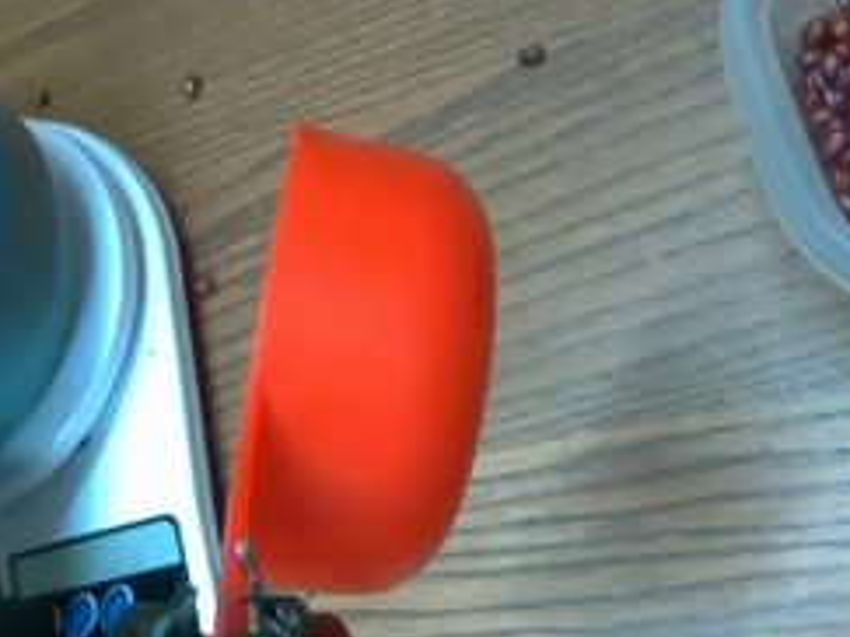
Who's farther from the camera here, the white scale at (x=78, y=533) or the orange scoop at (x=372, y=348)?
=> white scale
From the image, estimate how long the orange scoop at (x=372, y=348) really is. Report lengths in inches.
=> 2.1
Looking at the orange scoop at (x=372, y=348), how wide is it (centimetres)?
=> 2.7
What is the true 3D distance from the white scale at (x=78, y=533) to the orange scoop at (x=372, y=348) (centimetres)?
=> 26.4
